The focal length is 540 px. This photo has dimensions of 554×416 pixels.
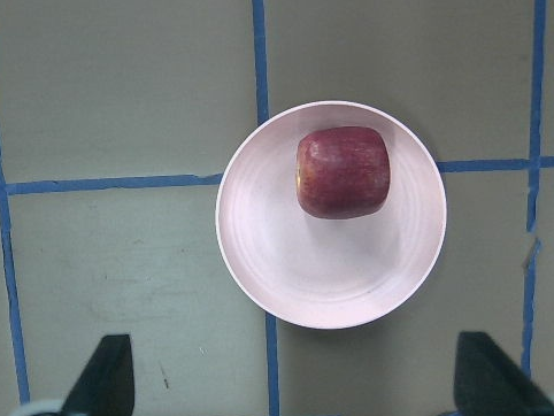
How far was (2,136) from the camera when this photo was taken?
0.47 meters

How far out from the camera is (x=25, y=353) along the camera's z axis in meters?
0.49

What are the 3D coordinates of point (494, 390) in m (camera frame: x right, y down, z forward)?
(0.049, 0.041, 0.122)

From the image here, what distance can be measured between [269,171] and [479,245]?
20.2 centimetres

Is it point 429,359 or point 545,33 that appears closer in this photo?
point 545,33

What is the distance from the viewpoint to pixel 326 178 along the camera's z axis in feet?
1.31

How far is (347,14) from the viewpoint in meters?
0.46

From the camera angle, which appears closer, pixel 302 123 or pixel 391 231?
pixel 302 123

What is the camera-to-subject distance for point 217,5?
1.501 ft

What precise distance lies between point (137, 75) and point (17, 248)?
192mm

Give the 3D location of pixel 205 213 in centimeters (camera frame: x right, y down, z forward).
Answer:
(-6.5, 0.5, 48.2)

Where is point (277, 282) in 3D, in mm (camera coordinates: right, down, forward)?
(0, 67, 483)

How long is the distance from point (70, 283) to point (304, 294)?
0.703ft

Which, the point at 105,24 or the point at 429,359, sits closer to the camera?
the point at 105,24

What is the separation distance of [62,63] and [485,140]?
37.5 centimetres

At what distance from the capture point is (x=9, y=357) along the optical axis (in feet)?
1.62

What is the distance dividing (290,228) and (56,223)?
0.691ft

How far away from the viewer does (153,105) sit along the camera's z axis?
467mm

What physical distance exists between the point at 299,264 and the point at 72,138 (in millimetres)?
230

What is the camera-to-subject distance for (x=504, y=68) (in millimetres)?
473

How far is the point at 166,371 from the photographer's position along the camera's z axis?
50.2cm
